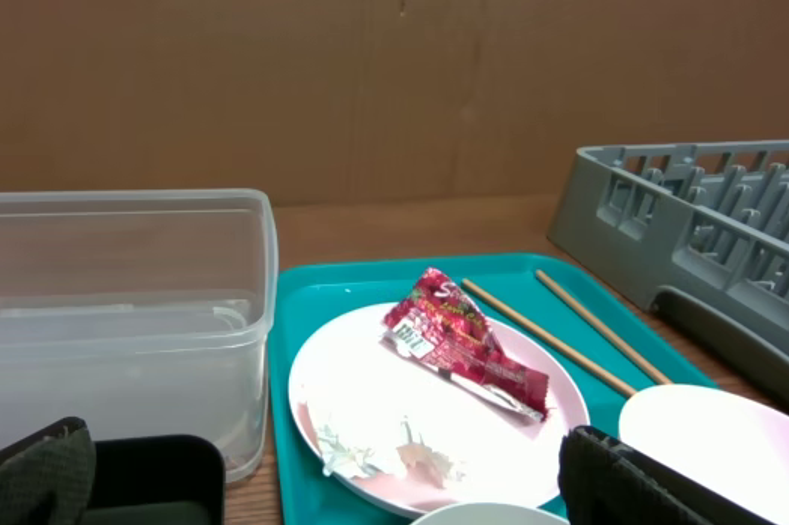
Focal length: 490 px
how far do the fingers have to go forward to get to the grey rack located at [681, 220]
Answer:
31.2 centimetres
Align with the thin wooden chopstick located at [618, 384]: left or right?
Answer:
Right
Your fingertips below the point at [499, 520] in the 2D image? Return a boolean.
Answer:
False
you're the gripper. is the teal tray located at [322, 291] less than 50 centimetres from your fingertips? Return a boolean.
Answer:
True
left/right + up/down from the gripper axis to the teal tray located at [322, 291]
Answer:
Left: 0.6 centimetres; down: 13.8 centimetres
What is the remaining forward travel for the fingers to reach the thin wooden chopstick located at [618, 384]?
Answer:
20.3 centimetres
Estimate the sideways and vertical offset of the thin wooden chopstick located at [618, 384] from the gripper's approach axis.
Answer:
Right: 20.4 centimetres; down: 15.0 centimetres
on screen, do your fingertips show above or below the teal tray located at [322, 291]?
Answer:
Below
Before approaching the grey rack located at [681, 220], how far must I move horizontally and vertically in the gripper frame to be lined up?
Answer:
Right: 29.3 centimetres; down: 6.7 centimetres
